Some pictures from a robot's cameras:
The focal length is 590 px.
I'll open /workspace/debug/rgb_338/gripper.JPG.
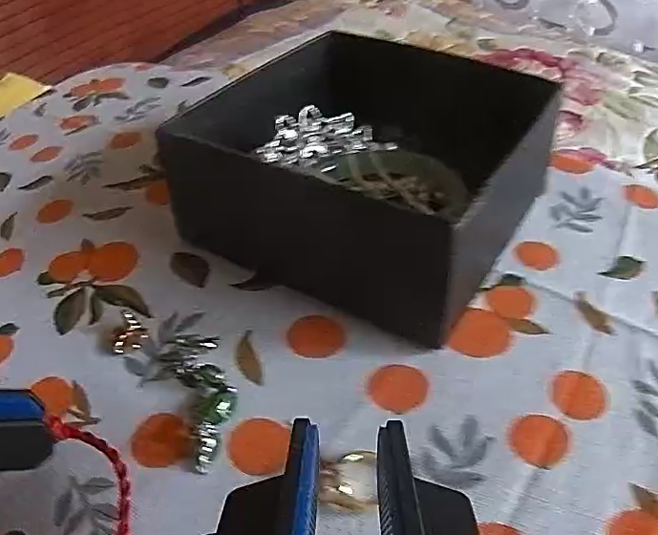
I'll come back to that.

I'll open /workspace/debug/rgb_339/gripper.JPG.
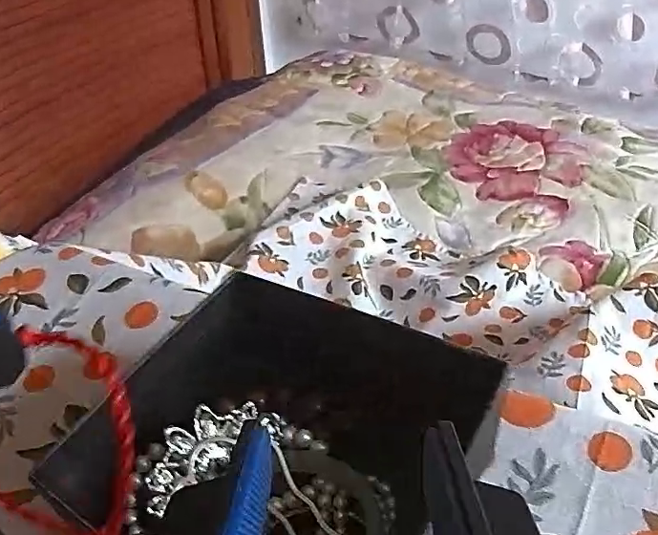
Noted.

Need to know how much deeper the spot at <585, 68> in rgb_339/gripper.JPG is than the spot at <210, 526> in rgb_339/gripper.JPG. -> Roughly 1676 millimeters
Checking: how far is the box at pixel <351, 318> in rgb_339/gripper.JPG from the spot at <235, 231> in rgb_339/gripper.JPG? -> Roughly 641 millimeters
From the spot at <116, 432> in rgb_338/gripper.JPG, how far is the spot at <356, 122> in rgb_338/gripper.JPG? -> Roughly 199 millimeters
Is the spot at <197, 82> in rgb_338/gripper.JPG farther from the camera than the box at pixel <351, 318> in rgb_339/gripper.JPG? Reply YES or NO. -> YES
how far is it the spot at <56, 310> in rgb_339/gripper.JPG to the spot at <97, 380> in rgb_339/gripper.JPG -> Roughly 76 millimeters
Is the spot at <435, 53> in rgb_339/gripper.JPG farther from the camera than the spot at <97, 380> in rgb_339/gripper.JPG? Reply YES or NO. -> YES
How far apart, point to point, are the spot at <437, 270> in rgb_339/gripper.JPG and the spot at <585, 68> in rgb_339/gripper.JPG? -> Roughly 1417 millimeters
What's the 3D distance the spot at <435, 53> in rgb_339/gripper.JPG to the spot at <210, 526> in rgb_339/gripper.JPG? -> Roughly 2115 millimeters
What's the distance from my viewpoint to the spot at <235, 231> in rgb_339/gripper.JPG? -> Roughly 851 millimeters
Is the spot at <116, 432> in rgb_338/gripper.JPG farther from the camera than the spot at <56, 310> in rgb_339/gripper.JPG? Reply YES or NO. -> NO
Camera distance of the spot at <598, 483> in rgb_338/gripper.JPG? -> Roughly 159 millimeters
